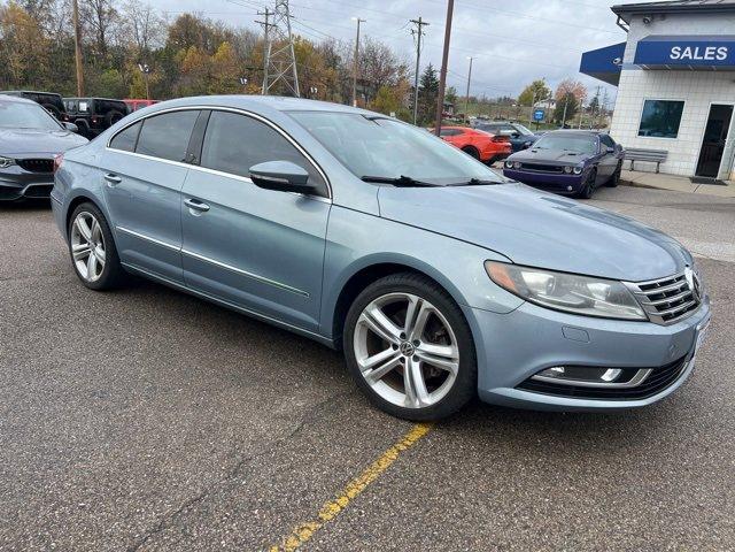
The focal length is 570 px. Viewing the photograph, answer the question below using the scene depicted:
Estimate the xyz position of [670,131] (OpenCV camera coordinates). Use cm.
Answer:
(999, -476, 1894)

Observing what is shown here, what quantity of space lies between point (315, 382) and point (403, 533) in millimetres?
1280

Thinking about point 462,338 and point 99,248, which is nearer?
point 462,338

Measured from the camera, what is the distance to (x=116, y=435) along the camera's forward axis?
105 inches

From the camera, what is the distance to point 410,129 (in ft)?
13.6

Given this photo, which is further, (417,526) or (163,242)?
(163,242)

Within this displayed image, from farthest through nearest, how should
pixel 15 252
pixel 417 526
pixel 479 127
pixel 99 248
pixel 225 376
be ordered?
pixel 479 127, pixel 15 252, pixel 99 248, pixel 225 376, pixel 417 526

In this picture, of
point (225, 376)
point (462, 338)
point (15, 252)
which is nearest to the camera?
point (462, 338)

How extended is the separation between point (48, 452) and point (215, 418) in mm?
724

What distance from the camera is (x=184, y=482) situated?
7.68 ft

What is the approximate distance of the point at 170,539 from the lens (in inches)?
79.8

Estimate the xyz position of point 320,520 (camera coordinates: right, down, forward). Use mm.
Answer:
(-175, 918, 2156)

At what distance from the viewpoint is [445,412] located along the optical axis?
270cm

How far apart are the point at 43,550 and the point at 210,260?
73.1 inches

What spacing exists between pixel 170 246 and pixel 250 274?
2.57 ft

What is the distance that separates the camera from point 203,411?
2902 millimetres

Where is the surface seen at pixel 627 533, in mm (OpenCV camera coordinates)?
(982, 969, 2164)

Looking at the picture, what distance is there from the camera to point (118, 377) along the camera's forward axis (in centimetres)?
321

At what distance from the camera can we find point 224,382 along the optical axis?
10.5 ft

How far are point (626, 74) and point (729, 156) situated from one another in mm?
4208

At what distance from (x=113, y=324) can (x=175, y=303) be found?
0.57m

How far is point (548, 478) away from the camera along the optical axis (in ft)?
8.11

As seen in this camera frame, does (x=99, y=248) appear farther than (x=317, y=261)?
Yes
